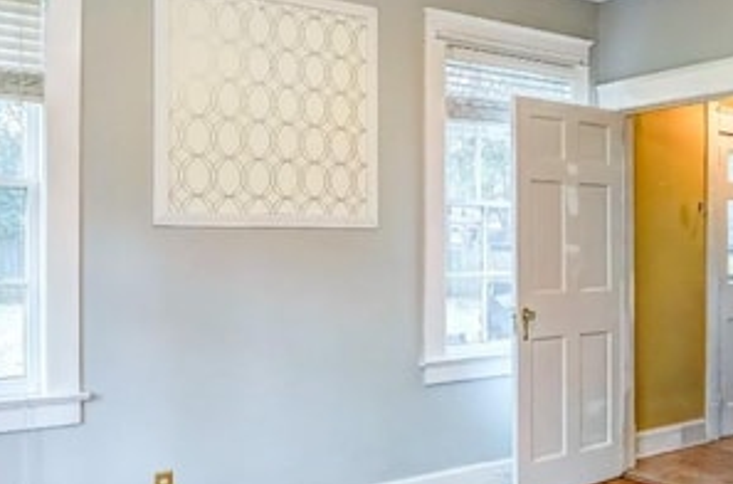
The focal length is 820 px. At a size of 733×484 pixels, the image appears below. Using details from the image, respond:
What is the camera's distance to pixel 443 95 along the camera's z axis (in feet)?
13.2

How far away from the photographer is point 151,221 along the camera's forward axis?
3.27 metres

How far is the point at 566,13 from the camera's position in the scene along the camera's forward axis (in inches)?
177

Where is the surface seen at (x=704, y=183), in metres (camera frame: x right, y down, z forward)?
(2.19, -0.37, 5.15)

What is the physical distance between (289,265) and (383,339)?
0.60m

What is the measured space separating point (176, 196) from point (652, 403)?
10.4 feet

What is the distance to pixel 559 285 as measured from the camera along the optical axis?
13.5ft

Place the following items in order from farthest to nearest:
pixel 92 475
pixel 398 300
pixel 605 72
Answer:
pixel 605 72
pixel 398 300
pixel 92 475

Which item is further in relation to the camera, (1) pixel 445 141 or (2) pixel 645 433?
(2) pixel 645 433

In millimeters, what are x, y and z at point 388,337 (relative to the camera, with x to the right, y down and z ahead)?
(111, 452, 3839)

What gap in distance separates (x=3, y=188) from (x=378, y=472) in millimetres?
2013

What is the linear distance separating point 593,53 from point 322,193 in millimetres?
1972

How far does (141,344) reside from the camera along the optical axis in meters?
3.25

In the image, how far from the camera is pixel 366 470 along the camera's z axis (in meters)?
3.77

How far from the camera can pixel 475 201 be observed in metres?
4.22

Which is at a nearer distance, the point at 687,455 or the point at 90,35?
the point at 90,35

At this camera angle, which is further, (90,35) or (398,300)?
(398,300)

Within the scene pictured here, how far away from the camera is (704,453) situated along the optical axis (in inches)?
190

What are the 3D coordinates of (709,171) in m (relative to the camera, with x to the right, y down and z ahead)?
(2.23, -0.45, 5.17)

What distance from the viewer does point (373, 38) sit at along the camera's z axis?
3.81 meters

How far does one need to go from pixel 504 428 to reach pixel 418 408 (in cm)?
58

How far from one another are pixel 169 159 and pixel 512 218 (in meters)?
1.64

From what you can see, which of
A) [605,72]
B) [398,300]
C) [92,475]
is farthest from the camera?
[605,72]
